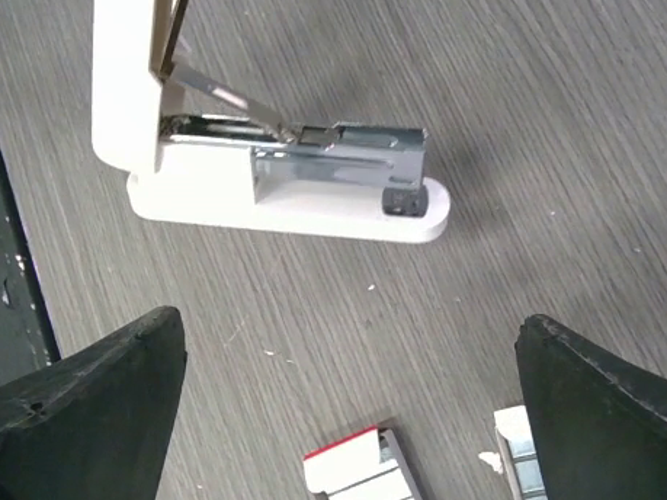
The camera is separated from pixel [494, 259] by 24 cm.
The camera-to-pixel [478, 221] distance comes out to 24 cm.
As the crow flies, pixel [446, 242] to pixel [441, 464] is 9 cm.
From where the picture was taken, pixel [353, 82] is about 27 cm away.
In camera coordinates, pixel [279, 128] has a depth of 19 cm.
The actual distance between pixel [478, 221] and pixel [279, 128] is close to 9 cm.
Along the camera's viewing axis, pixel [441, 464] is 25 cm out.
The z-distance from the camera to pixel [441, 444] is 25 cm.
